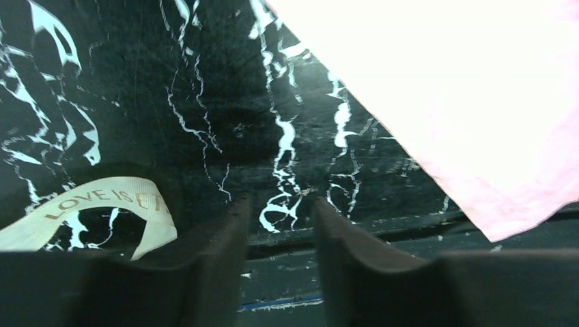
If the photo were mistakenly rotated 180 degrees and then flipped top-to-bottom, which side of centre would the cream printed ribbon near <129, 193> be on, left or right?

right

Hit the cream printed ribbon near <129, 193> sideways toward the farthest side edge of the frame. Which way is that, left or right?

right

